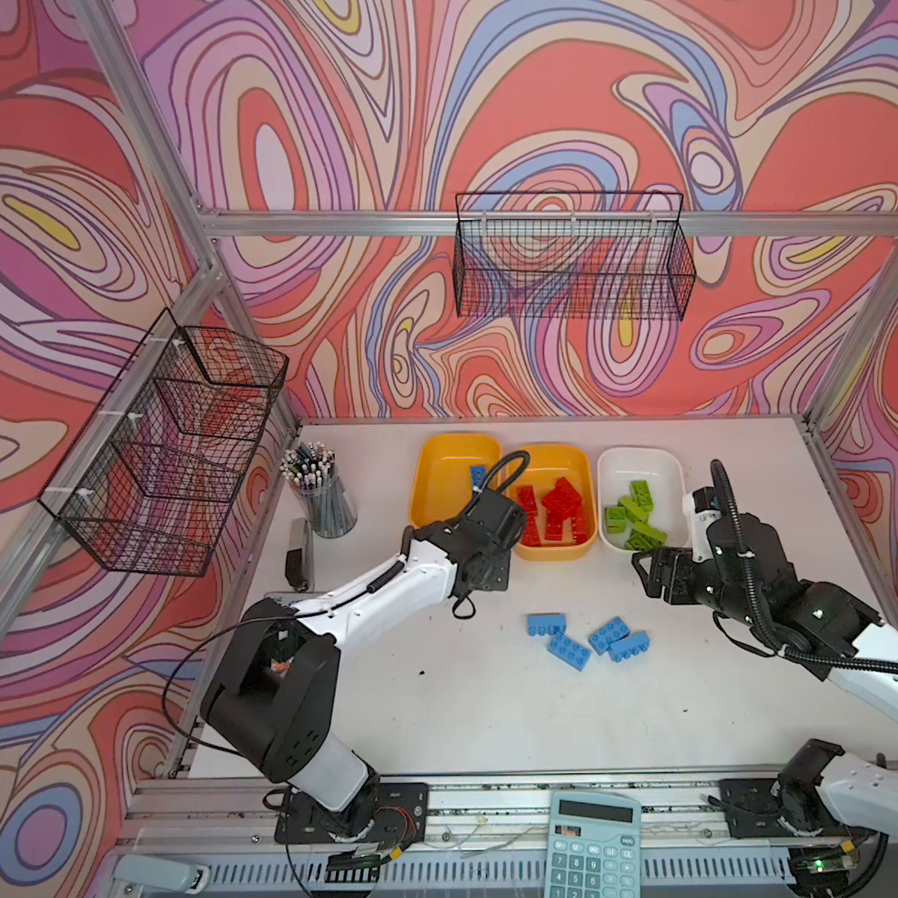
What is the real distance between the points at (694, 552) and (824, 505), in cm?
58.8
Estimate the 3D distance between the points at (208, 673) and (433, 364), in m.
0.71
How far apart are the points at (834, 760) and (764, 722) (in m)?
0.19
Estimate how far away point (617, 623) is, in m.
0.91
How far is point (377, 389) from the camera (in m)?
1.22
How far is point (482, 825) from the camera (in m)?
0.74
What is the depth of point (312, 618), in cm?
47.4
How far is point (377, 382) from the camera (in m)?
1.21
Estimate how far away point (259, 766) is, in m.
0.44
